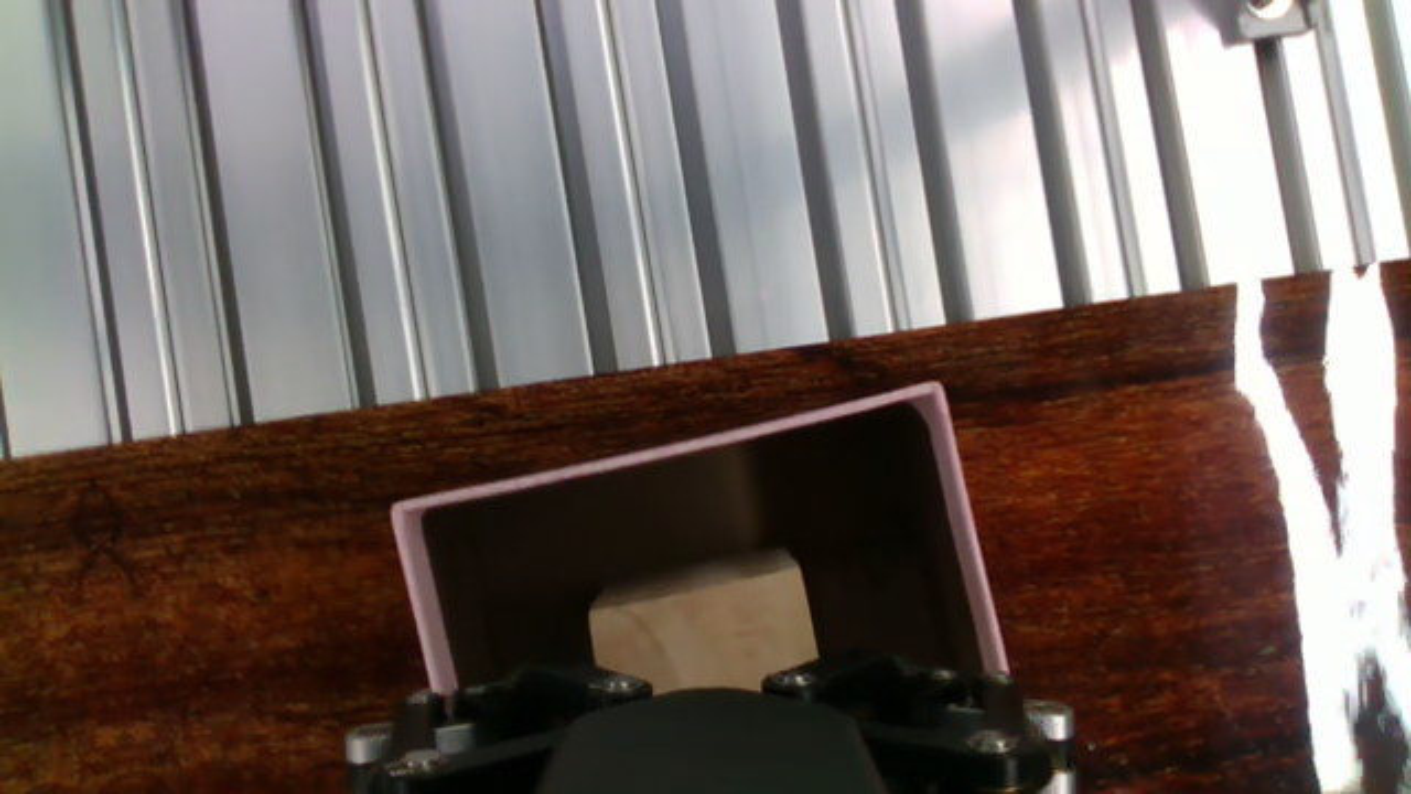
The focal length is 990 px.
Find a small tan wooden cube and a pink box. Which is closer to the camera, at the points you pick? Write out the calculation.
Small tan wooden cube: pixel (708, 627), depth ≈ 26.8 cm
Pink box: pixel (830, 484), depth ≈ 32.9 cm
Comparison: 26.8 < 32.9
Answer: small tan wooden cube
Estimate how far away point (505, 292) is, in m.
0.335
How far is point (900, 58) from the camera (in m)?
0.342
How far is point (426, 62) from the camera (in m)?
0.338
